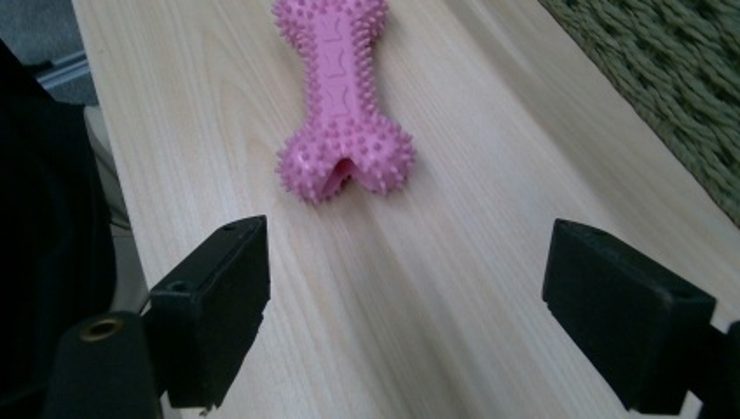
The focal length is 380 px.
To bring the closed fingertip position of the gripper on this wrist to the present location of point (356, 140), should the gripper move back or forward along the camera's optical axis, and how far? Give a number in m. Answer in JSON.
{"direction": "forward", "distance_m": 0.042}

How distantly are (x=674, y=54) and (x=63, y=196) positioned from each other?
13.89 inches

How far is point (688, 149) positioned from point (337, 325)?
0.165 metres

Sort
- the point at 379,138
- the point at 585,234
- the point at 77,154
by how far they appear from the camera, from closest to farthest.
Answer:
the point at 585,234 < the point at 379,138 < the point at 77,154

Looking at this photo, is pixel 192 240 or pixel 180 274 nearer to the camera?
pixel 180 274

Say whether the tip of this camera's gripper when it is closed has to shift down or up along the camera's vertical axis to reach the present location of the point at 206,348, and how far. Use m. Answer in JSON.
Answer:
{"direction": "down", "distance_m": 0.018}

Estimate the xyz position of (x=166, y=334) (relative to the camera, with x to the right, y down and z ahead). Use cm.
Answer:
(-3.4, 2.1, 6.4)

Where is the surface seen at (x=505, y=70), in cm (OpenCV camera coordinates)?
(6.8, -7.0, 19.1)

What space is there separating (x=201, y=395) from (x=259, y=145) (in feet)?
0.469

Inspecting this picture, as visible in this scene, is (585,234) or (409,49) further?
(409,49)

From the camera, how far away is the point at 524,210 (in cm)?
16.6

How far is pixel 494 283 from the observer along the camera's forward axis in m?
0.157

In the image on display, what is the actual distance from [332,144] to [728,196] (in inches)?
6.30

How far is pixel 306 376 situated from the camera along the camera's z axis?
0.500ft

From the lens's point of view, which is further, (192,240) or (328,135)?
(192,240)

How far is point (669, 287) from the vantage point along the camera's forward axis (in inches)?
2.56

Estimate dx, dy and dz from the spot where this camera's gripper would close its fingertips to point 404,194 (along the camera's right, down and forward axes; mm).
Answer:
(7, -13, 62)

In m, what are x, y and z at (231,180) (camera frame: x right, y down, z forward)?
(-0.068, -0.014, 0.186)

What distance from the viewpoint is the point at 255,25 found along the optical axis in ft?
0.720

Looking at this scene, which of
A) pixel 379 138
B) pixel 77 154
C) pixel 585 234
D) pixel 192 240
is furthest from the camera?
pixel 77 154

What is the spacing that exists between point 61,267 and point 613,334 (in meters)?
0.293

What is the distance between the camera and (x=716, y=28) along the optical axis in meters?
0.132

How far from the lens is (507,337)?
150mm

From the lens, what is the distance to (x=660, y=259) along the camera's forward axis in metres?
0.153

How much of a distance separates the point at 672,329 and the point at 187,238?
0.178m

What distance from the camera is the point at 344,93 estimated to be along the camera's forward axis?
16.4 centimetres

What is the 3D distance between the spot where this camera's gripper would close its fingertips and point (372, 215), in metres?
0.061
